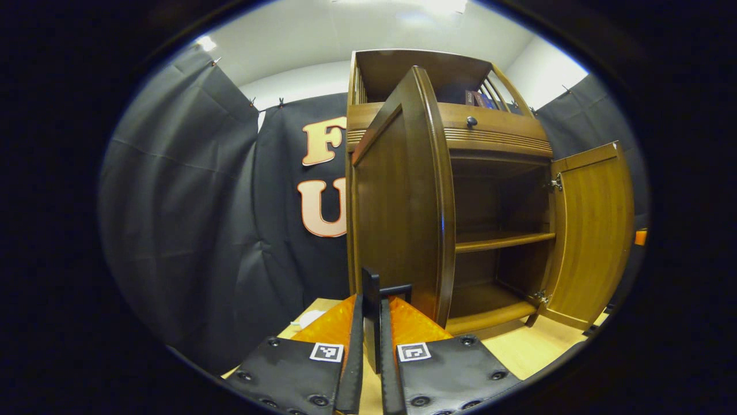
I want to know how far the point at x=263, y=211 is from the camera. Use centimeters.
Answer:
90.1 cm
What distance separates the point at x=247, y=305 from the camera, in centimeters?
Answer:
66.4 cm
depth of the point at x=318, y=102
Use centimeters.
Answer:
96.1 cm
